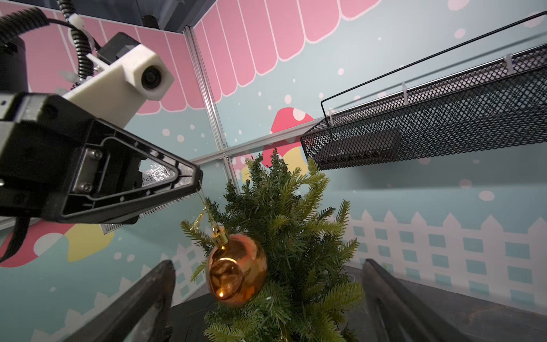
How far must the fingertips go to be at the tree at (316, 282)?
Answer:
~0.228 meters
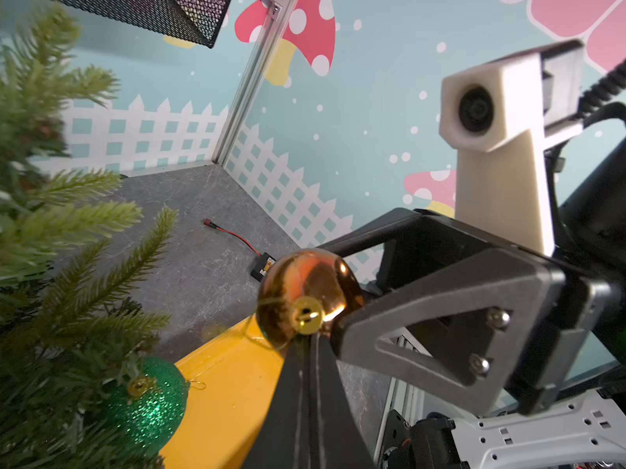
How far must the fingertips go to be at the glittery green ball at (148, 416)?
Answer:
~0.122 meters
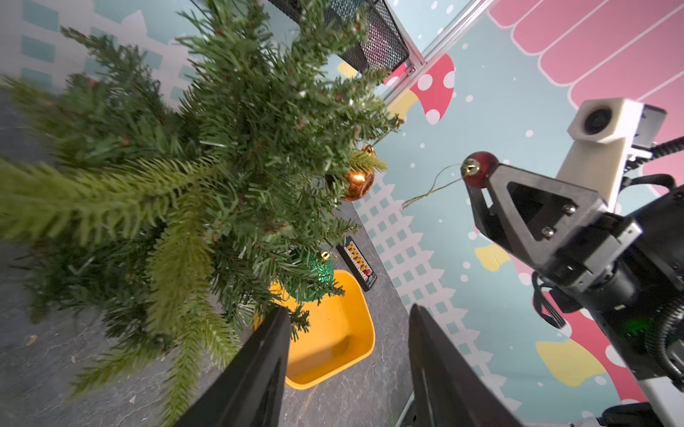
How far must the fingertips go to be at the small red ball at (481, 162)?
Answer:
~0.159 meters
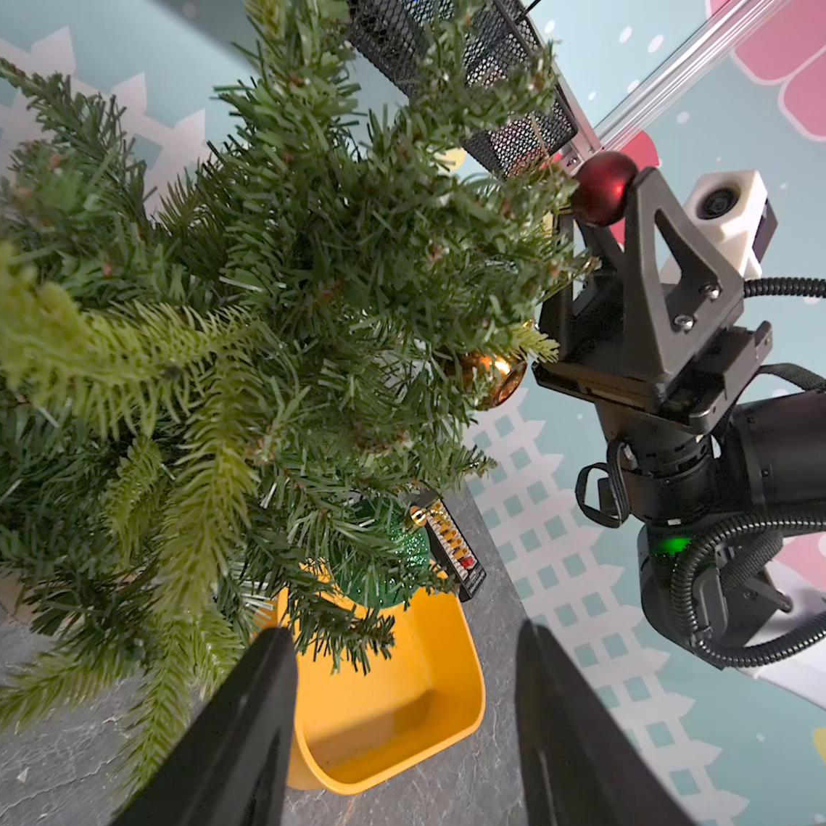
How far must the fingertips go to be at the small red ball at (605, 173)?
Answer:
~0.204 meters
